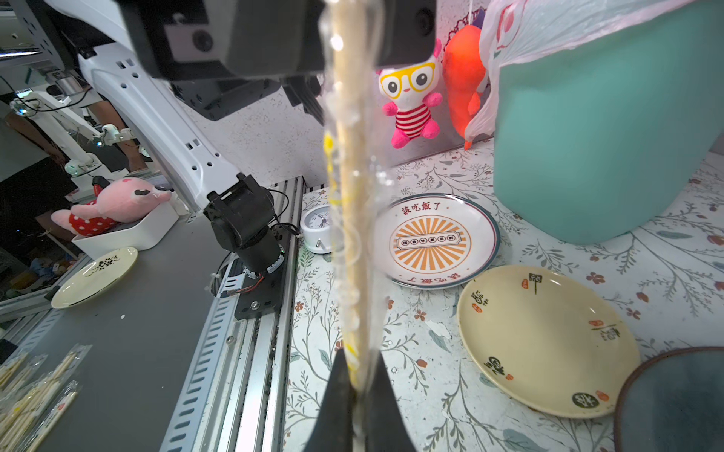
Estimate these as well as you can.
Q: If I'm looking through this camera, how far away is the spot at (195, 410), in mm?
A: 292 mm.
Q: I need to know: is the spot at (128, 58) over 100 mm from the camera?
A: Yes.
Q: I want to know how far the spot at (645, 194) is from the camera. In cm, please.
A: 29.4 cm.
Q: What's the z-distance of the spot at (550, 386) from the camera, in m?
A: 0.231 m.
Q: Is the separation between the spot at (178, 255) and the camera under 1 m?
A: Yes.
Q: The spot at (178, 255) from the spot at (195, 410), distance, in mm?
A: 349 mm.
